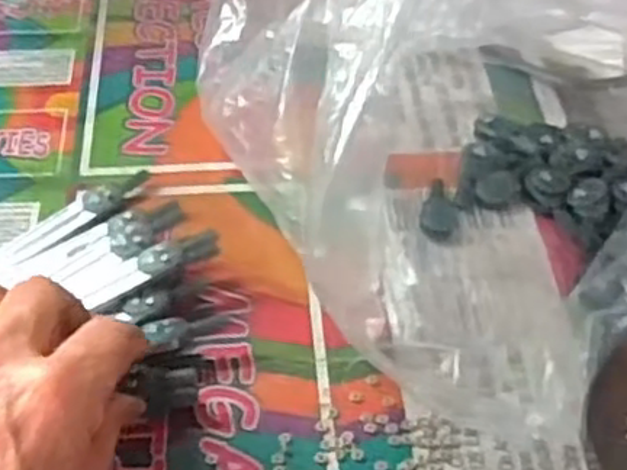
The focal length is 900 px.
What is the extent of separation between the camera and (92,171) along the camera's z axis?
0.430 metres

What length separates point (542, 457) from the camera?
1.133 feet

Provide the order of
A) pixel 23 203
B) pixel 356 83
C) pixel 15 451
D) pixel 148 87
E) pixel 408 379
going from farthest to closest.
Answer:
1. pixel 148 87
2. pixel 23 203
3. pixel 408 379
4. pixel 356 83
5. pixel 15 451

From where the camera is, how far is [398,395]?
357 mm

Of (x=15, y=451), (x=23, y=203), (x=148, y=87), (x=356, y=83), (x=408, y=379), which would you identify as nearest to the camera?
(x=15, y=451)

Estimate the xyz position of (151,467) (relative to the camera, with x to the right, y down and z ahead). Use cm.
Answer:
(-6.0, 8.6, 33.2)

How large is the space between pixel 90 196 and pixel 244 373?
0.374 feet

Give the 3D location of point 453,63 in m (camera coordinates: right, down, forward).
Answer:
(0.073, -0.091, 0.488)

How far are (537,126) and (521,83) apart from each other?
42 mm

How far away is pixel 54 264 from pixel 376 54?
0.165 metres

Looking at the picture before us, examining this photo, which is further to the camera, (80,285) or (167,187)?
(167,187)

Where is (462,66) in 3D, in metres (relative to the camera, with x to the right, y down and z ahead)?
(0.077, -0.090, 0.488)

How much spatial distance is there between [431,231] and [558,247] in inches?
2.09

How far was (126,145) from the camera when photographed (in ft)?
1.448

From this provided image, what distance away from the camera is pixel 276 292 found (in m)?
0.388

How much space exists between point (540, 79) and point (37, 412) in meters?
0.328

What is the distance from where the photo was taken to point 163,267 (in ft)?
1.183

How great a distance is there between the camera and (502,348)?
37.4 cm

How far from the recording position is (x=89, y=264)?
1.257 feet

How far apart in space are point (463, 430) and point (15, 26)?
0.334m

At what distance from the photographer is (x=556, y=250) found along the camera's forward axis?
1.335ft

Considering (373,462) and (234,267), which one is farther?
(234,267)

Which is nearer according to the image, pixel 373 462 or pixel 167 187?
pixel 373 462
